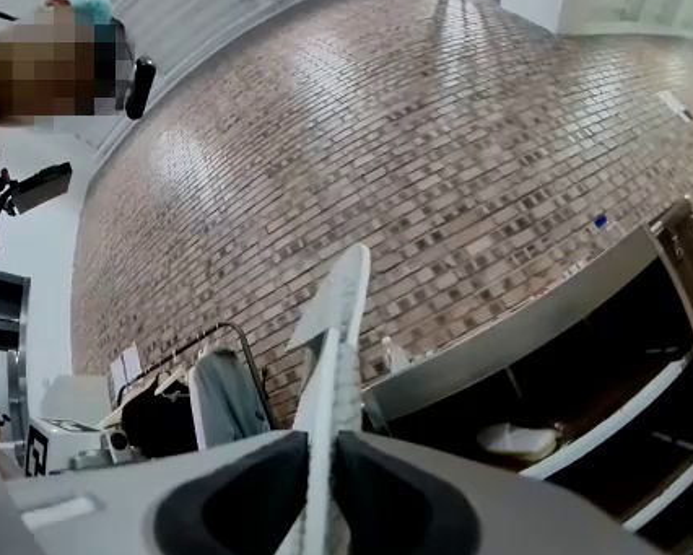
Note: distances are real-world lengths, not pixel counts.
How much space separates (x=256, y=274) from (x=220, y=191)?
0.72 meters

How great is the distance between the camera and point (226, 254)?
128.5 cm

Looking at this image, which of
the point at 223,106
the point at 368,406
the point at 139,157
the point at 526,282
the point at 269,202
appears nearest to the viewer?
the point at 368,406

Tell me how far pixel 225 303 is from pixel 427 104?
1.55m

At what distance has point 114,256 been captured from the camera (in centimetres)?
172.9

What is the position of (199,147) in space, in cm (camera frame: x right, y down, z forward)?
(-118.6, -112.0, 175.5)

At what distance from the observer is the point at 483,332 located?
42.3 cm

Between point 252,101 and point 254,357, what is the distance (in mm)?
1956

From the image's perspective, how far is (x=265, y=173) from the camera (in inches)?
54.83

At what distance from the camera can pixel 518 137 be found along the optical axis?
1053 millimetres

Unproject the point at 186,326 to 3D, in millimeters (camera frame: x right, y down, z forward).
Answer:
(-925, 263, 1228)

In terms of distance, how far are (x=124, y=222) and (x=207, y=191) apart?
1207 mm

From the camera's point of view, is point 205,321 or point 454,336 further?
point 205,321

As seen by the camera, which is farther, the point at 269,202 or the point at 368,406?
the point at 269,202

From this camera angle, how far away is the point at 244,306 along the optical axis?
1.15 metres

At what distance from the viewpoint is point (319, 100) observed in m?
1.49

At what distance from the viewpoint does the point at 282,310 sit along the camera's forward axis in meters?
1.09

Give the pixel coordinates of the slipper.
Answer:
(326, 386)
